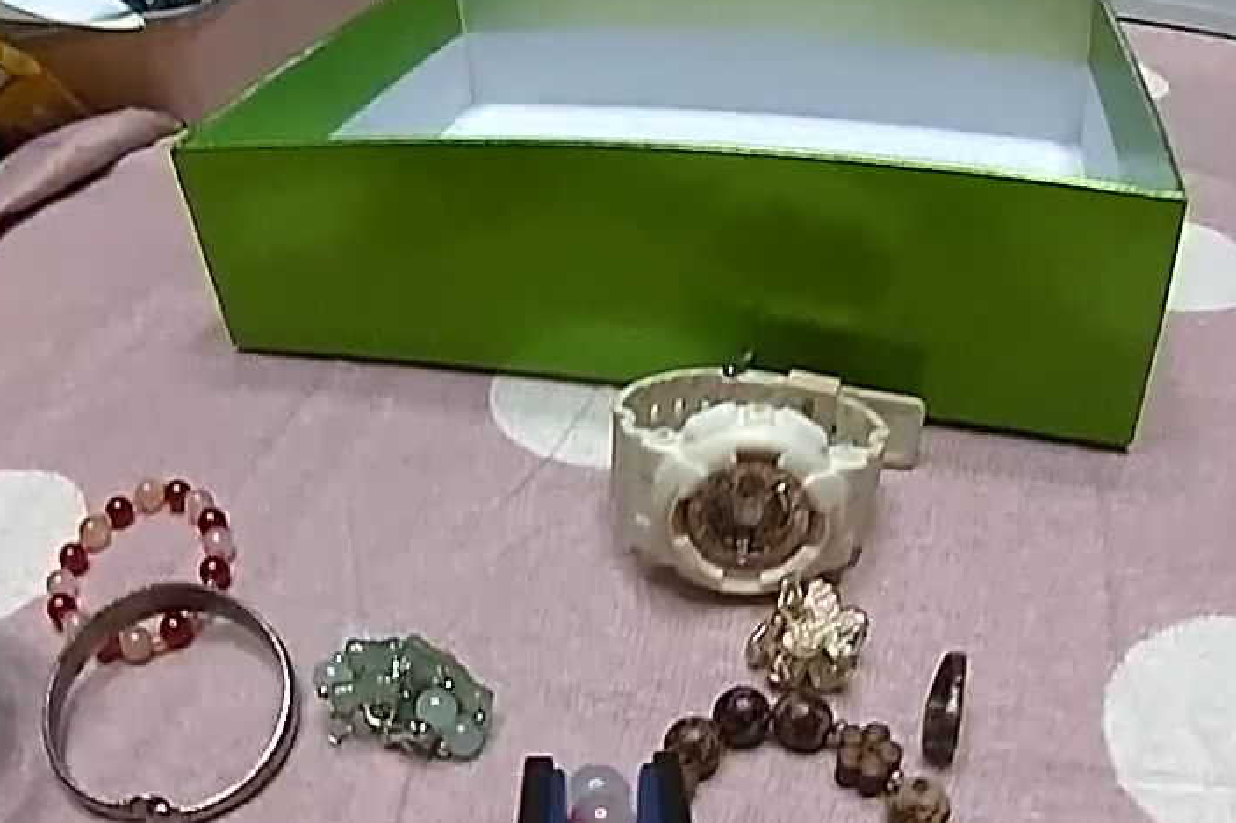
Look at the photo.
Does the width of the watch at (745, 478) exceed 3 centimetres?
Yes.
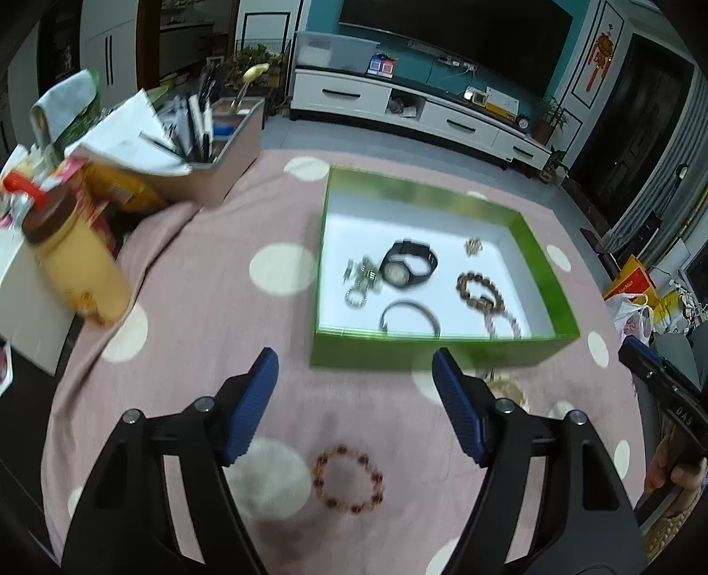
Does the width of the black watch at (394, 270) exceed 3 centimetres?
Yes.
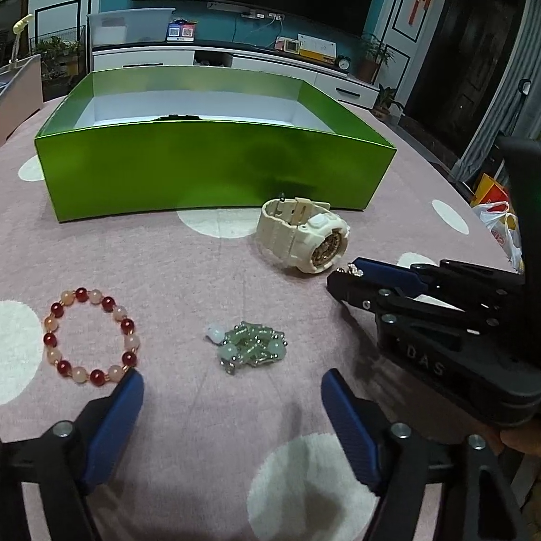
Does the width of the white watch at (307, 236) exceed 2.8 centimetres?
Yes.
